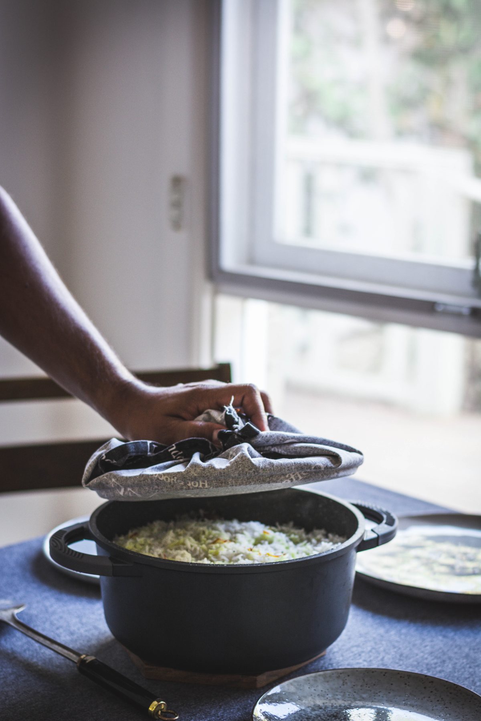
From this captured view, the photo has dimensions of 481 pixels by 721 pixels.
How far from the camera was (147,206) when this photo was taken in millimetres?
2473

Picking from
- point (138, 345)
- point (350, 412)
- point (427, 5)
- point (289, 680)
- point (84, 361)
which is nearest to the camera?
point (289, 680)

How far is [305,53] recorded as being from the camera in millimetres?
2322

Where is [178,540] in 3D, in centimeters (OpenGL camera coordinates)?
(-6, -19, -79)

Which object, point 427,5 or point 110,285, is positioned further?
point 110,285

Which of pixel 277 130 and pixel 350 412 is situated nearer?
pixel 277 130

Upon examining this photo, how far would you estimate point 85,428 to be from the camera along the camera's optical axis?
267 centimetres

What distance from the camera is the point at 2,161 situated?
7.88ft

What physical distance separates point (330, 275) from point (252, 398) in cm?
146

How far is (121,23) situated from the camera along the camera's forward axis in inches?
93.9

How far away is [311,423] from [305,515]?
9.86ft

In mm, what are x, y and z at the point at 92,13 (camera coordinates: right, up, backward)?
(-472, 1107, -2428)

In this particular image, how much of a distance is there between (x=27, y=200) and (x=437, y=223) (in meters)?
1.31

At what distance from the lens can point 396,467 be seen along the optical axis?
11.6 ft

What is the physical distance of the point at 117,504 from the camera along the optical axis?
2.76 feet

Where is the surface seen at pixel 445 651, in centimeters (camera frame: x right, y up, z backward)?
(21, -30, -80)

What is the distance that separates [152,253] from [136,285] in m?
0.13

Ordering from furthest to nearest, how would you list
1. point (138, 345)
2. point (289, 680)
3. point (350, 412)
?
point (350, 412) > point (138, 345) > point (289, 680)

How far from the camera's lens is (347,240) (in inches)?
92.7

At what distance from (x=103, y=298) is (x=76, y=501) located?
2.37 feet

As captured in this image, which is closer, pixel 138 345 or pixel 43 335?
pixel 43 335

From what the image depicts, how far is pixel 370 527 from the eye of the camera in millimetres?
912

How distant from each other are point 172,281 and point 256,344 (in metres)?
0.39
